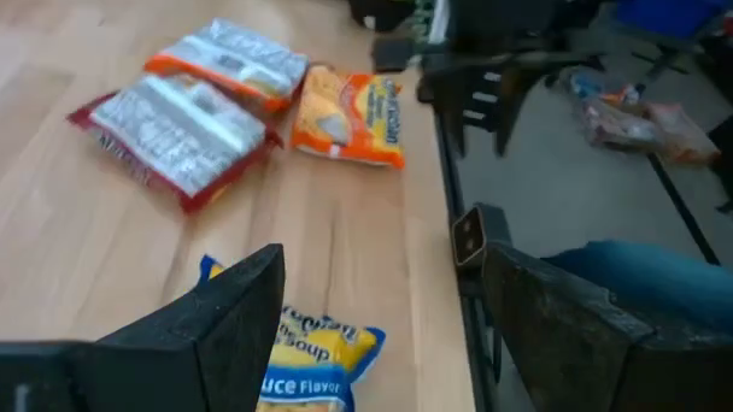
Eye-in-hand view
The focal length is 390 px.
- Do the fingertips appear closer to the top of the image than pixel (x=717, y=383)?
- Yes.
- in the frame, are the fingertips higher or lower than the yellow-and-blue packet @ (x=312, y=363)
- Higher.
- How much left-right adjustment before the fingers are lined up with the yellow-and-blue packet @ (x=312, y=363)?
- Left 1.3 in.
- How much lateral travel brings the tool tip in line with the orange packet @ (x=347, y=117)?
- Left 0.5 in.
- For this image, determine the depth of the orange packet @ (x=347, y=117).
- 14.9 in.
